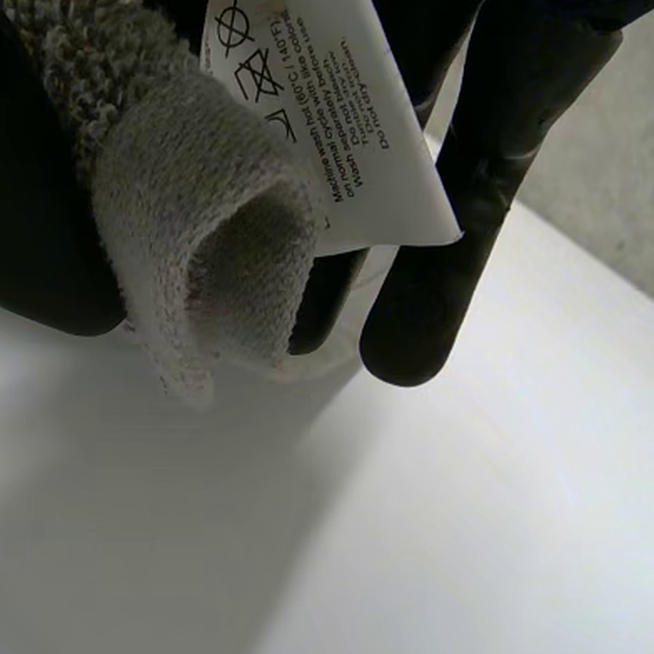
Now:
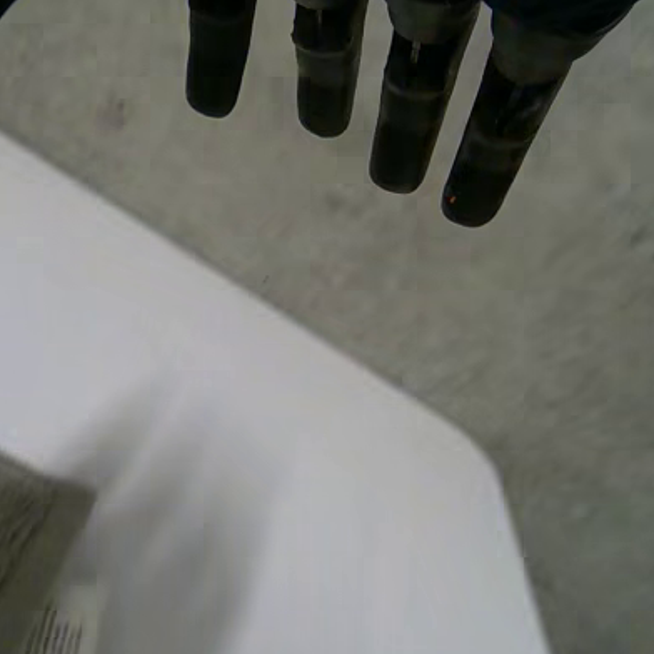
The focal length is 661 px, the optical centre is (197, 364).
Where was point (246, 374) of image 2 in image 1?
[605, 345]
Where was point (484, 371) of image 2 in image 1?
out of view
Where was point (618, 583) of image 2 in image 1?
out of view
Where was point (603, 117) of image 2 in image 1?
out of view
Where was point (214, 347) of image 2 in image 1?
[570, 311]
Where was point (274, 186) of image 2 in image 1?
out of view
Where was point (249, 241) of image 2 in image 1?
[609, 200]
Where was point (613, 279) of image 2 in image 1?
out of view
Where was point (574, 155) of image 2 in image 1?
out of view
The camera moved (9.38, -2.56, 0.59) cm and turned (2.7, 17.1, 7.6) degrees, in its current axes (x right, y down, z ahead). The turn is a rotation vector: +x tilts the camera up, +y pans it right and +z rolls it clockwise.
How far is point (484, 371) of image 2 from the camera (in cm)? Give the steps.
Match in image 1: out of view, so can't triangulate
Estimated depth ~ 57.3 cm
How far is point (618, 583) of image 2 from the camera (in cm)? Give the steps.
Match in image 1: out of view, so can't triangulate
Estimated depth ~ 62.0 cm
